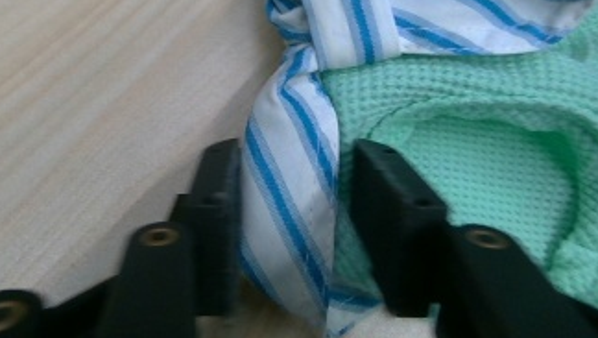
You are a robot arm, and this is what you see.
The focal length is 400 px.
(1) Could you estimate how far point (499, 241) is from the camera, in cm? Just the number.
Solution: 7.0
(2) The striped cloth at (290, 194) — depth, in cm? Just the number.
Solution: 8.4
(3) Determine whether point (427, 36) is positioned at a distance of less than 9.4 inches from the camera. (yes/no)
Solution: yes
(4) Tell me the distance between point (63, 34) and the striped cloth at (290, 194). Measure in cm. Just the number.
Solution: 9.1
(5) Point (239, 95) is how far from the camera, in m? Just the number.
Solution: 0.121
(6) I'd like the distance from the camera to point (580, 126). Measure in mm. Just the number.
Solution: 106
